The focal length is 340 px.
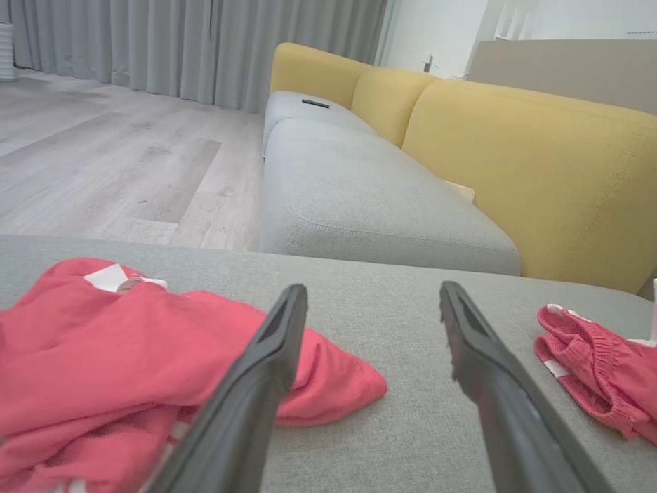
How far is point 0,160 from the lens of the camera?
1408 millimetres

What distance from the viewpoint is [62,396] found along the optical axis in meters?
0.162

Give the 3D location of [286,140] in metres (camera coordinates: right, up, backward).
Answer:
(-0.131, 0.341, -1.153)

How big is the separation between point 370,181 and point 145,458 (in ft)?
2.397

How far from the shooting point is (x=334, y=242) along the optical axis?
25.06 inches

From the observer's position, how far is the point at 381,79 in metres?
2.083

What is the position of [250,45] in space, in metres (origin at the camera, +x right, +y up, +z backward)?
(-0.710, 1.845, -3.323)

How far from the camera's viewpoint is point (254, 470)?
6.3cm

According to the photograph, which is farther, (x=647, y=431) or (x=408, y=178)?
(x=408, y=178)

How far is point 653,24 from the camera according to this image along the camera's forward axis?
1039mm

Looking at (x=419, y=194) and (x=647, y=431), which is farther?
(x=419, y=194)

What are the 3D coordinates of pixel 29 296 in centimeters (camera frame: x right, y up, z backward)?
(-19.3, -3.3, -23.7)

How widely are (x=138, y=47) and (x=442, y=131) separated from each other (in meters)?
3.102

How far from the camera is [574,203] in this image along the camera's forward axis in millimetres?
677

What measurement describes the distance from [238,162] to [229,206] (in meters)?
0.631

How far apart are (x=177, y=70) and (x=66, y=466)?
3.825 metres

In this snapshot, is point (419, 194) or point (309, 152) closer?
point (419, 194)

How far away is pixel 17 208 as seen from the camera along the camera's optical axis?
112.9cm

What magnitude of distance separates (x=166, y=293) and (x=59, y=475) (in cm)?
11.6

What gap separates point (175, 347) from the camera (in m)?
0.197

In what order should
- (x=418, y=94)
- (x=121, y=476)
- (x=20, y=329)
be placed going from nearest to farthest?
(x=121, y=476), (x=20, y=329), (x=418, y=94)

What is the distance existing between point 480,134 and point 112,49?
343.5 centimetres

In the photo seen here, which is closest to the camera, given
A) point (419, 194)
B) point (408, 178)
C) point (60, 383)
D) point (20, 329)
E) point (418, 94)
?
point (60, 383)
